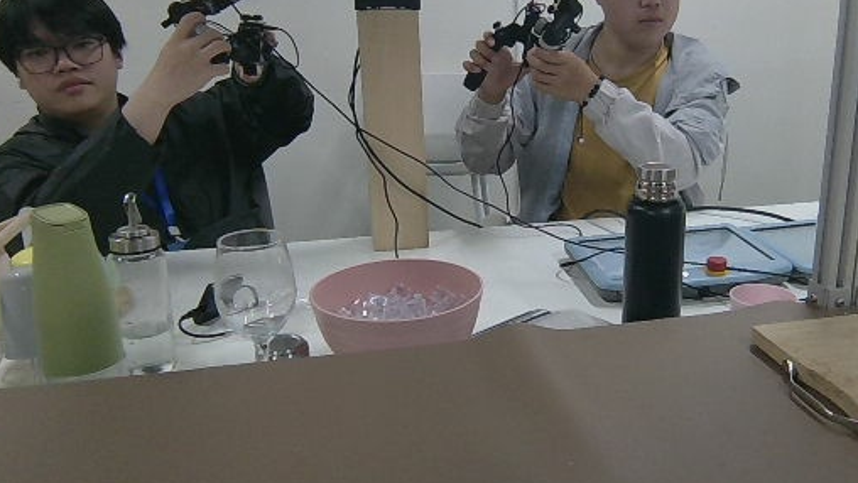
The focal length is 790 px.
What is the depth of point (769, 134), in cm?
296.5
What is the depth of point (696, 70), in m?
1.589
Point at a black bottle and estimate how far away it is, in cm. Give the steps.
Pixel: (657, 210)
Opposite edges: (625, 241), (682, 243)
Apparent size = √((682 - 625)² + (243 - 241)²) = 57 px
Real size ≈ 6.6 cm
Distance = focal length × real size / apparent size = 790 × 6.6 / 57 = 91.5 cm
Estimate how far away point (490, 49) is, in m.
1.398
